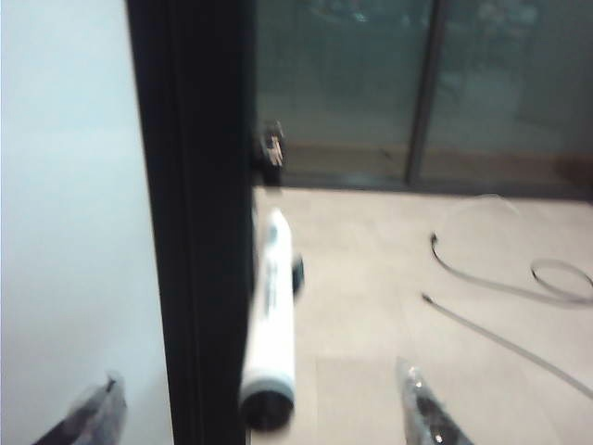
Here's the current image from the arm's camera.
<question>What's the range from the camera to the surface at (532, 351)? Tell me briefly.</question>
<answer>It's roughly 130 cm from the lens.</answer>
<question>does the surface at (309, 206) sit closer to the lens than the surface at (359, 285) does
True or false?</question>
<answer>False.</answer>
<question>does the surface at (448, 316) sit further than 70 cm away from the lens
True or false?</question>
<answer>True.</answer>
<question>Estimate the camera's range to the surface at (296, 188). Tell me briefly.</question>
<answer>Somewhere near 228 cm.</answer>
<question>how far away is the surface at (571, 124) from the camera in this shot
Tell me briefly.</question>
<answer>213 cm from the camera.</answer>
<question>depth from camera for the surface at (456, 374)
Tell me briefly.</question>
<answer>It's about 120 cm away.</answer>
